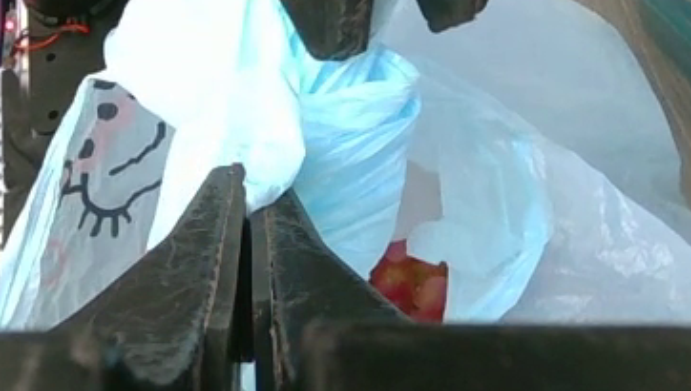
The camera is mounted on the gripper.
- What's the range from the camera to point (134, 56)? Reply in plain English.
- Depth: 17.2 cm.
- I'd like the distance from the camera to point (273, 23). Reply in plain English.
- The depth is 15.4 cm.
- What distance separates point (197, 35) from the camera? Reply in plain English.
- The depth is 16.1 cm.
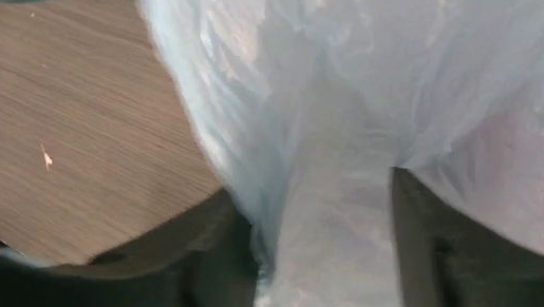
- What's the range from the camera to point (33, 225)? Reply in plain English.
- Depth: 45.4 cm.
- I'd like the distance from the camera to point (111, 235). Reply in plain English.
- The depth is 40.8 cm.
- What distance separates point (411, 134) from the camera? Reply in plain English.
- The depth is 23.0 cm.
